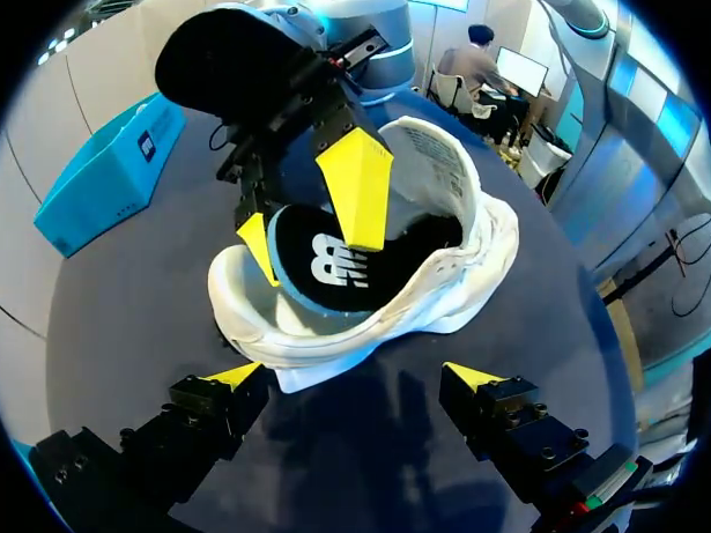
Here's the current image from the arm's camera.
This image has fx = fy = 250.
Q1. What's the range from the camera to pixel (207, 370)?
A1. 0.180 meters

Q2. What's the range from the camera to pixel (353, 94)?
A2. 0.096 meters

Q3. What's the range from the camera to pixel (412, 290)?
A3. 0.116 meters

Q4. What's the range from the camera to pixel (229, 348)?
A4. 0.194 meters

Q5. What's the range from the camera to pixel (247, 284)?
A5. 0.116 meters

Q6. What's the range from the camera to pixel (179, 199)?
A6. 0.299 meters

